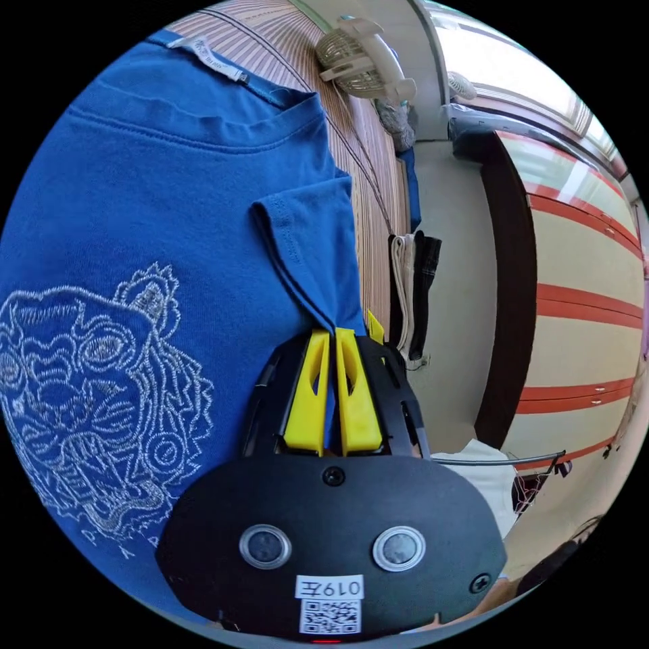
Can you tell how far the spot at 265,286 is from the camera (inches)? Reply in plain English.

It's about 6.2 inches away.

Can you tell how far the spot at 349,269 is from the camera (inches)? Reply in plain English.

It's about 10.6 inches away.

Can you tell how far the spot at 412,224 is from the camera (inches)? Reply in plain English.

It's about 52.5 inches away.

Can you tell how far the spot at 229,372 is from the camera (inches)? Reply in plain English.

It's about 5.2 inches away.

Can you tell how far the spot at 193,357 is from the camera (inches)? Reply in plain English.

It's about 4.1 inches away.

Can you tell how far the spot at 466,403 is from the camera (inches)? Reply in plain English.

It's about 65.6 inches away.

Find the depth of the spot at 476,407. [inches] Reply in plain English.

About 64.0 inches from the camera.

Now find how far the spot at 412,224 is from the spot at 466,403. [inches] Reply in plain English.

That's roughly 74.0 inches.

